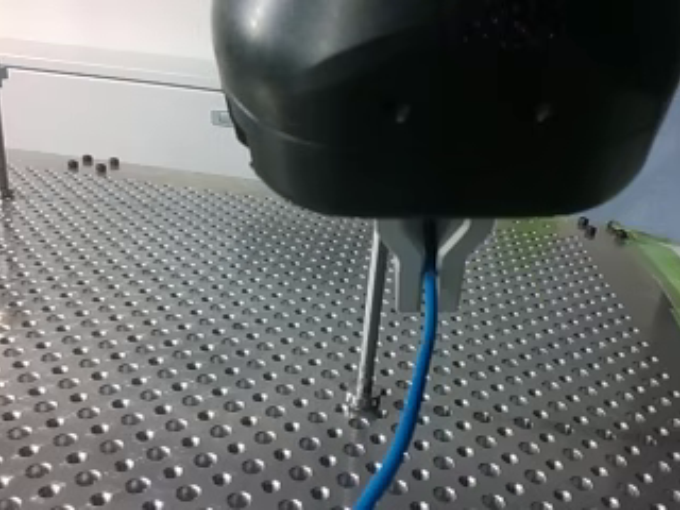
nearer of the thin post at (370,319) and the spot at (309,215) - The thin post at (370,319)
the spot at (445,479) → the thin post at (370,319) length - 8 cm
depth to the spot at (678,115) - 97 cm
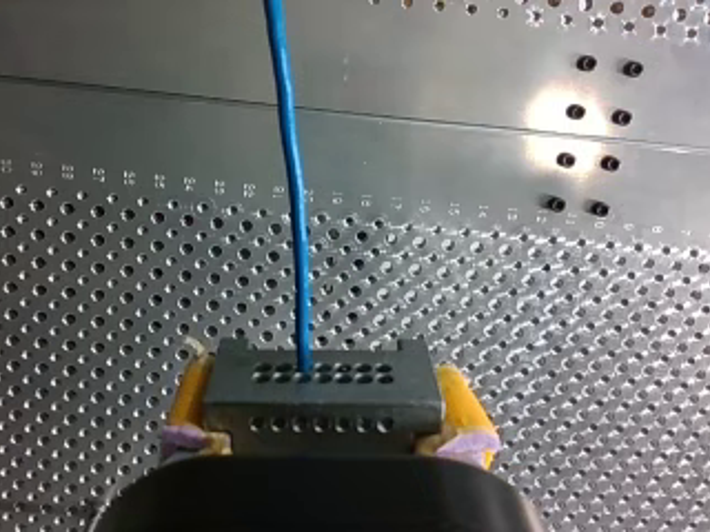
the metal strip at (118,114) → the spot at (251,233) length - 11 cm
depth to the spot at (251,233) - 45 cm
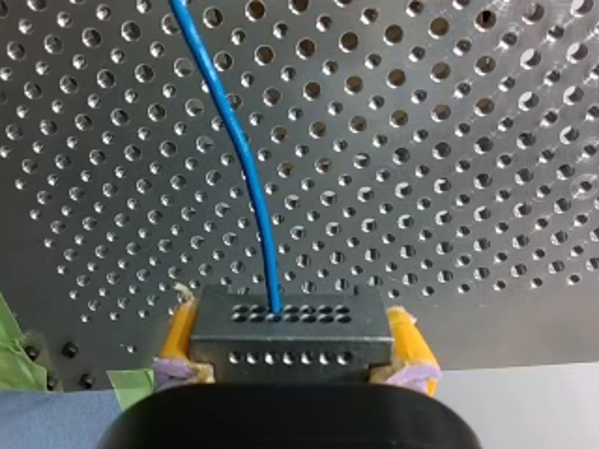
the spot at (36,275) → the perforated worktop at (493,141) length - 28 cm
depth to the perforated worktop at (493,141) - 29 cm
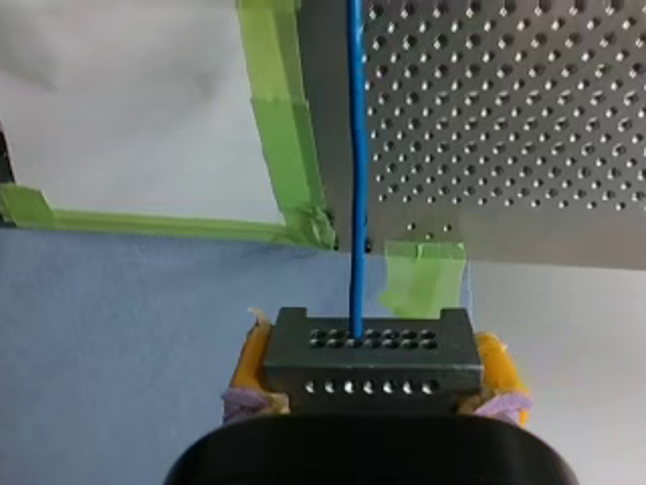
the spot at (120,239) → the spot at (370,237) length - 27 cm
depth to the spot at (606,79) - 38 cm
